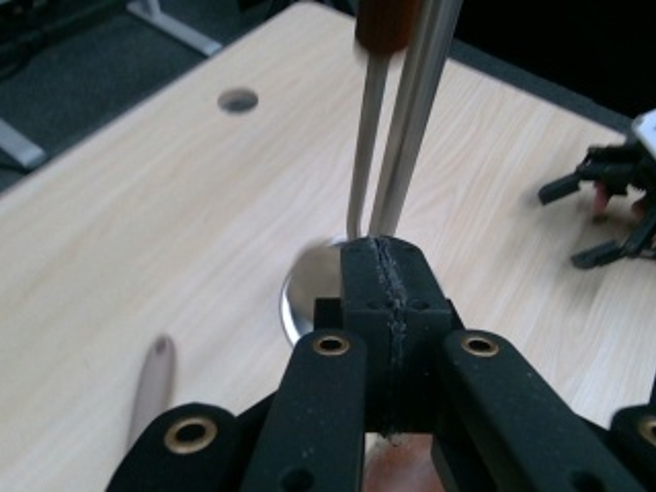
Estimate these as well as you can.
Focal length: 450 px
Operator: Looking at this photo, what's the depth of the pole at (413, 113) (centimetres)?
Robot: 21.5 cm.
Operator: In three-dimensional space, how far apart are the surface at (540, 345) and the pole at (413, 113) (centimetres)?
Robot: 27.4 cm.
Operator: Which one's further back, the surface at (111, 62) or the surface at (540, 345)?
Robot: The surface at (111, 62).
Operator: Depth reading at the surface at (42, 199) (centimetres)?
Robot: 45.1 cm.
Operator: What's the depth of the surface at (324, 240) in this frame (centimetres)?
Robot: 44.0 cm.
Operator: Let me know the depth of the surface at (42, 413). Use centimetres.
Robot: 33.8 cm.
